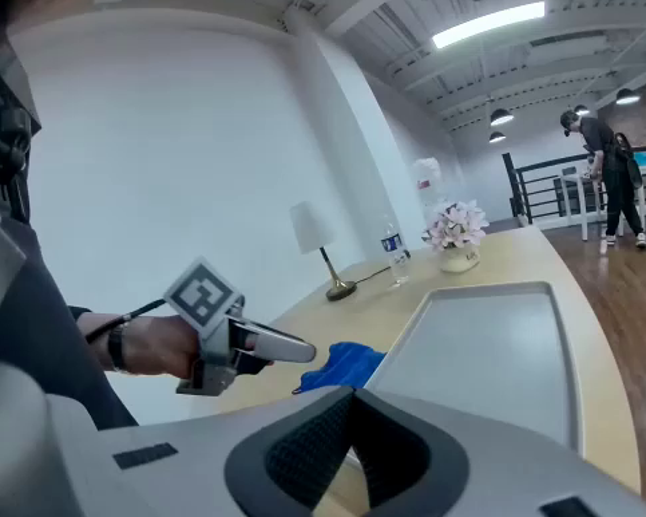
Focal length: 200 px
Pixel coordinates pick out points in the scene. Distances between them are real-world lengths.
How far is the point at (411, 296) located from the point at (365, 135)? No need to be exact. About 1186 mm.
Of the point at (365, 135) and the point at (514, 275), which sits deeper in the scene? The point at (365, 135) is farther.
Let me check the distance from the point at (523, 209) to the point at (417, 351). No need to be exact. It comes to 3887 mm.
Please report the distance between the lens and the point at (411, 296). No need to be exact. Roughly 514 mm.
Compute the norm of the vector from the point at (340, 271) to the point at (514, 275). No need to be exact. About 948 mm.
